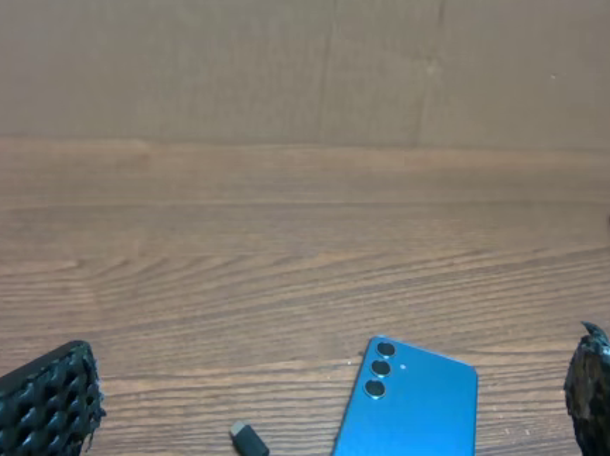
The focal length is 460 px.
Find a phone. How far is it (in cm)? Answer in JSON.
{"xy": [413, 399], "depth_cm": 28.1}
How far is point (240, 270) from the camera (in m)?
0.381
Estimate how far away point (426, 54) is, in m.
0.608
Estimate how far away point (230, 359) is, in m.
0.302
